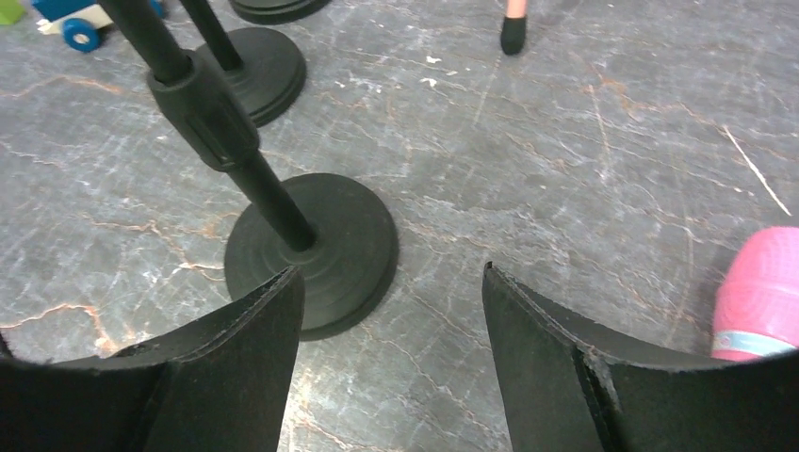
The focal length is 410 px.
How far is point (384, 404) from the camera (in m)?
0.21
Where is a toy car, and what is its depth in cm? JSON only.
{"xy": [78, 32], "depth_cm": 37.3}
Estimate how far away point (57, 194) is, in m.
0.31
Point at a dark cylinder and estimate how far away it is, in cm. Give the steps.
Location: (154, 41)
Opposite edges: (132, 45), (162, 22)
Span in the image = sqrt((162 - 132)^2 + (45 - 22)^2) = 38 px
Physical span: about 1.1 cm
Depth = focal length * physical span / span in the image = 410 * 1.1 / 38 = 11.9 cm
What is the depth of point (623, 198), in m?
0.25
